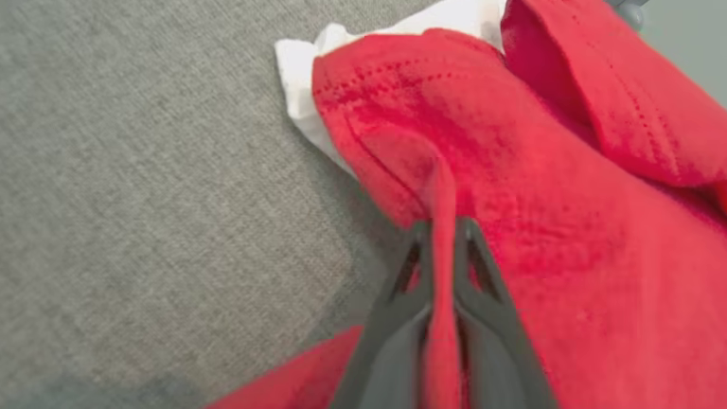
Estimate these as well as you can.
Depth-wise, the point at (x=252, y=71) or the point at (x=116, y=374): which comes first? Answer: point at (x=116, y=374)
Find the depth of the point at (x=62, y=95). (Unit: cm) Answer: 11.7
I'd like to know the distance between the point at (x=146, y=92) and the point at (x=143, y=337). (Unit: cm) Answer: 6.0
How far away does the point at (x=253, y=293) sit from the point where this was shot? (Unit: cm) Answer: 12.0
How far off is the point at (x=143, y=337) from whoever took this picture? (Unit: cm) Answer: 11.0
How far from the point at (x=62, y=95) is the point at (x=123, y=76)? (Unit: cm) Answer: 1.4
